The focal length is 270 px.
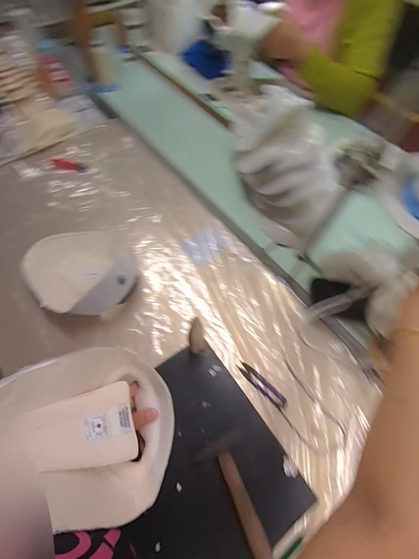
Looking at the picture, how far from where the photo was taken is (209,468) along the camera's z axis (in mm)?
395

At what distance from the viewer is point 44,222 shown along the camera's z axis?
0.630 m

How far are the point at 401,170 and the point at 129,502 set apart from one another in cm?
49.8

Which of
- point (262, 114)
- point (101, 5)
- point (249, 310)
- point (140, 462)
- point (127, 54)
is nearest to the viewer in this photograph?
point (140, 462)

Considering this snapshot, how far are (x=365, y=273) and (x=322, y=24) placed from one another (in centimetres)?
75.2

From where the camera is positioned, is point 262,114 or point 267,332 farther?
point 262,114

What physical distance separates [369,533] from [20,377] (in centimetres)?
34.3

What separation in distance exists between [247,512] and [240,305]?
0.325 meters

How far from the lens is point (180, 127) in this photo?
94.3 cm

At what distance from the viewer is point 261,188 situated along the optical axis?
57.2 cm

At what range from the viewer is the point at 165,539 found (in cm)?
36.2

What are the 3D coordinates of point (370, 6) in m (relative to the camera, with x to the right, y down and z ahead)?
(0.384, -0.651, 0.674)

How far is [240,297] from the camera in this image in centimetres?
56.4

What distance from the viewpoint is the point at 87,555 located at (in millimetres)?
224

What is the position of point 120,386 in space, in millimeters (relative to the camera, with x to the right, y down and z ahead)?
(-120, 145, 367)

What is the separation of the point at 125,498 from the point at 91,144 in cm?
78.0

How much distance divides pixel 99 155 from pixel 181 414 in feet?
2.191

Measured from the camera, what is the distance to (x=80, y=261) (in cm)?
56.4

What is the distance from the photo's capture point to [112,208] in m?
0.662

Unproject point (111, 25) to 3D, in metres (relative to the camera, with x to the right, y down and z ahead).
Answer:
(-0.341, -0.879, 0.975)

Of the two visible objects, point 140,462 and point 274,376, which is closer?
point 140,462

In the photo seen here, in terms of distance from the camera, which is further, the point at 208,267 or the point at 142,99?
the point at 142,99

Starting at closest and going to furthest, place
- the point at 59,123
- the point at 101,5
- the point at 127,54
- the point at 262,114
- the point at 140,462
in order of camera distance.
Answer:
the point at 140,462 < the point at 262,114 < the point at 59,123 < the point at 127,54 < the point at 101,5
